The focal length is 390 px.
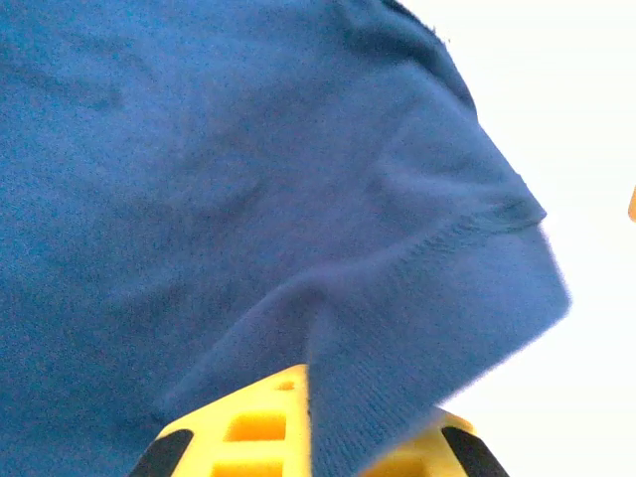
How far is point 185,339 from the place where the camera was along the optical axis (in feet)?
0.471

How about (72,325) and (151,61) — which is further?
(151,61)

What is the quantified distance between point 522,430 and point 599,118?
0.202 metres

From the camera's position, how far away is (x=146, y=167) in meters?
0.150

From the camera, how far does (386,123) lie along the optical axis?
0.187 metres

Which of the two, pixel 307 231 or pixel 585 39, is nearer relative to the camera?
pixel 307 231

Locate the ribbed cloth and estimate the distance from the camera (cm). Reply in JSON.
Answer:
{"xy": [248, 179], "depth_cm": 16.4}

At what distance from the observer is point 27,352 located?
0.415ft

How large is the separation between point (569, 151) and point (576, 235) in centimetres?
5.3

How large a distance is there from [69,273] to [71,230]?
0.051 feet

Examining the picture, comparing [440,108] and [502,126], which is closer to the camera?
[440,108]

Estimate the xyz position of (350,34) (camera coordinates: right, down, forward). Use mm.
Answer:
(19, -103, 194)

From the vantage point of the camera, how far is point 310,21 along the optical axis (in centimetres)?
18.9

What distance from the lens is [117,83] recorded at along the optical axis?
0.501 feet

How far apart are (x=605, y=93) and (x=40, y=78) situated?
1.056ft

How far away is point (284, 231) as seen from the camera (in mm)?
164

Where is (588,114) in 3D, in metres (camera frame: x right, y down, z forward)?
(0.178, -0.081, 0.249)

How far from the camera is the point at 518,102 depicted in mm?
229
